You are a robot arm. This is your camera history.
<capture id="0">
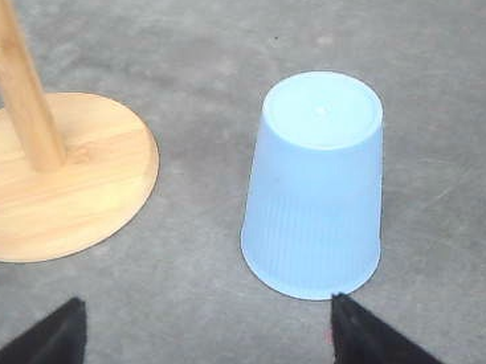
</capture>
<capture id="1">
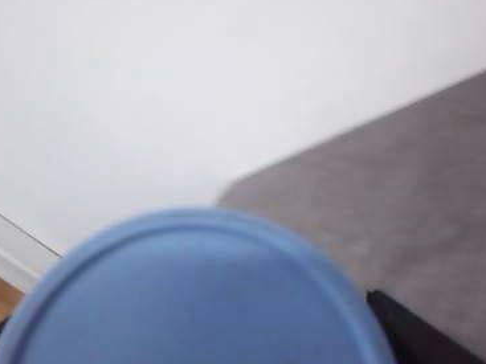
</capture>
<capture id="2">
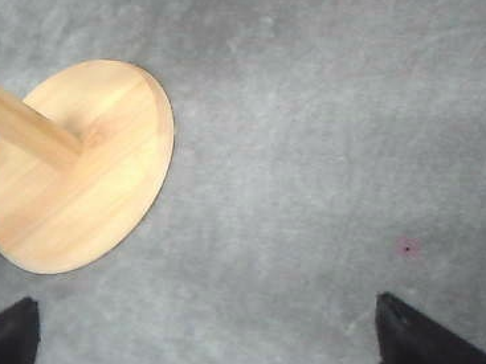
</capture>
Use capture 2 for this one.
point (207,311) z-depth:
309 millimeters
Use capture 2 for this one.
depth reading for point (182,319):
313 millimeters
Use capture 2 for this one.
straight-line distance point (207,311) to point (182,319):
15 millimeters
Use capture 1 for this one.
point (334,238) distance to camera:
698 millimeters
